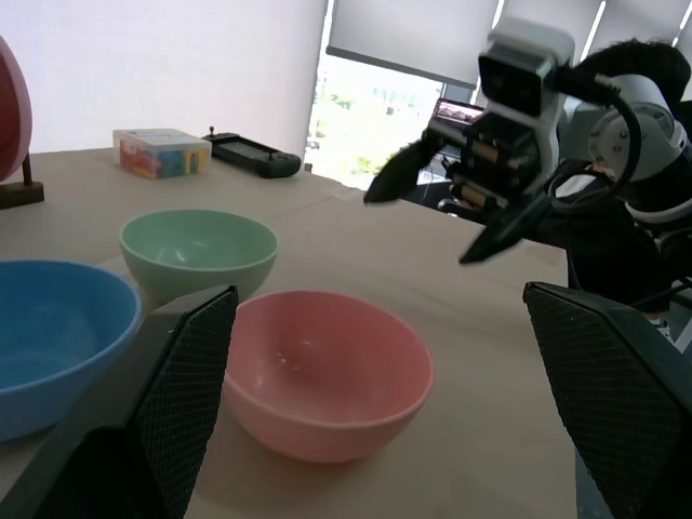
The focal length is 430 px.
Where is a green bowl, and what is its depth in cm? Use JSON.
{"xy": [186, 251], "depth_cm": 41.5}
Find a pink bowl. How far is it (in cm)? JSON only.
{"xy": [328, 378], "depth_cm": 29.3}
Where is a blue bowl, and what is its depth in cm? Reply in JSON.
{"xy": [68, 314], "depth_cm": 27.9}
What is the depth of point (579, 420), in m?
0.08
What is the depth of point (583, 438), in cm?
7.9
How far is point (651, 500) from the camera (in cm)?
6.2
